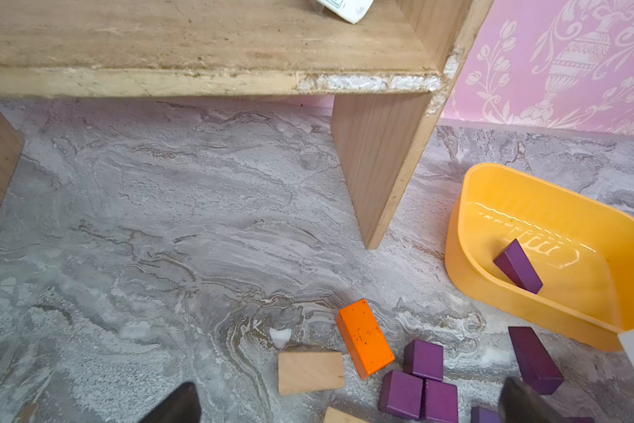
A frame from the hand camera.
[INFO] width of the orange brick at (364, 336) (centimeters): 3.5
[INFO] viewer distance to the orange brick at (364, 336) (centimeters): 28.3
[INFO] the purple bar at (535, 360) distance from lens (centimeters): 31.3
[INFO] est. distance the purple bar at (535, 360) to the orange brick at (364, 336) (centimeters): 18.1
